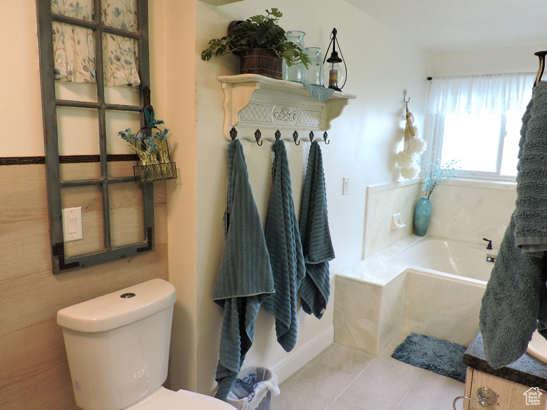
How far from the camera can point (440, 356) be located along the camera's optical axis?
2.60 meters

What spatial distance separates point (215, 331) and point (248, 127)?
92 cm

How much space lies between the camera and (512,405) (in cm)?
148

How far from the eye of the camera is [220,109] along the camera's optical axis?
1.69 metres

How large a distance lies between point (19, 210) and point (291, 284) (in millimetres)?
1191

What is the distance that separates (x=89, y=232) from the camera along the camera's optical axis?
1.46 meters

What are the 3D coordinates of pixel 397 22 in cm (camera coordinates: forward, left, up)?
(280, -85, 125)

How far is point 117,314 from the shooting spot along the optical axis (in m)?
1.34

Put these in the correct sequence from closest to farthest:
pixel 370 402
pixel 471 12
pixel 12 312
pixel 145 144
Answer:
pixel 12 312 < pixel 145 144 < pixel 370 402 < pixel 471 12

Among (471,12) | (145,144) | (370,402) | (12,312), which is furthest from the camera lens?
(471,12)

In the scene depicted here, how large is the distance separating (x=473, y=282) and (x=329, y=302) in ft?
3.16

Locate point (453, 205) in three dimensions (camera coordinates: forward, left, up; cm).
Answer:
(385, -170, -1)

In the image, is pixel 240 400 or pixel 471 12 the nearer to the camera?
pixel 240 400

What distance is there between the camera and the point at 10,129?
1.23 metres

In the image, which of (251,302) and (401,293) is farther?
(401,293)

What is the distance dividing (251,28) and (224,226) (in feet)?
2.68

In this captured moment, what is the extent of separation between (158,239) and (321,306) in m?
1.10

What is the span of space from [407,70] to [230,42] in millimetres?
2195

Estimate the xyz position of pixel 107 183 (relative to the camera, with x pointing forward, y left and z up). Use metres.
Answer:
(1.48, 0.60, 0.08)

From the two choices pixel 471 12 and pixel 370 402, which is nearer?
pixel 370 402

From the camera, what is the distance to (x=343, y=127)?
2545 mm

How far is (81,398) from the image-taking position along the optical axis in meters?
1.38

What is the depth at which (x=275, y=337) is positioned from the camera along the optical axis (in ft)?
7.28
